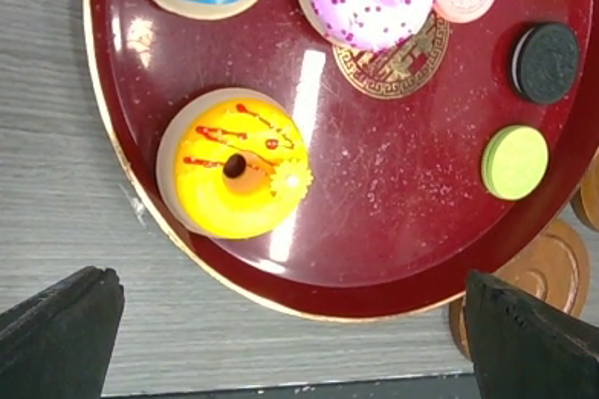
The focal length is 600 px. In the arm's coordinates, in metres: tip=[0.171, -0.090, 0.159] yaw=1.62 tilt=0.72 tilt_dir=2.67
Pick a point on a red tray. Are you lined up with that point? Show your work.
Red tray: at (392, 182)
Going straight down, the gripper lands at: (178, 183)
Error right in the image ~ 0.124 m
Error up in the image ~ -0.015 m
Image right, in the arm's axes = (cos(yaw), sin(yaw)) = (cos(1.62), sin(1.62)) = (-0.049, 0.999)
Image up, in the arm's axes = (-sin(yaw), cos(yaw)) = (-0.999, -0.049)
Move = error right * image right + error up * image up = 0.124 * (-0.049, 0.999) + (-0.015) * (-0.999, -0.049) = (0.009, 0.125) m
Goal = tip + move = (0.171, -0.090) + (0.009, 0.125) = (0.180, 0.035) m
Length of the move = sqrt(0.009**2 + 0.125**2) = 0.125 m
Lined up (within 0.02 m)? 0.125 >= 0.02, so no
